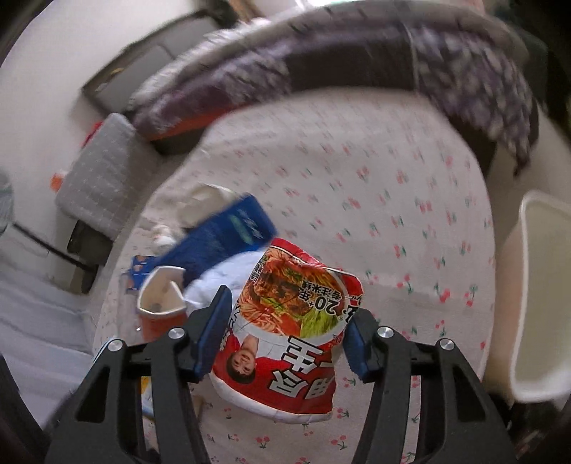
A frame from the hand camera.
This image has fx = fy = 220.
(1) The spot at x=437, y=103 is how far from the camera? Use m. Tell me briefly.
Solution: Estimated at 0.263 m.
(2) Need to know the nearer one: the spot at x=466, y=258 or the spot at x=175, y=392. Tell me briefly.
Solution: The closer one is the spot at x=175, y=392.
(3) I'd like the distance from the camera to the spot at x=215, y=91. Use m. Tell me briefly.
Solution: Somewhere near 0.530 m.
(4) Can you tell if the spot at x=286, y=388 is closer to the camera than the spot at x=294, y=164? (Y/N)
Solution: Y
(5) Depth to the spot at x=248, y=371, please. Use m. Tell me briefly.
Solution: Roughly 0.085 m.
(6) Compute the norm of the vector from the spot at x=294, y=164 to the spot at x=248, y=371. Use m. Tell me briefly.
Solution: Close to 0.247 m.
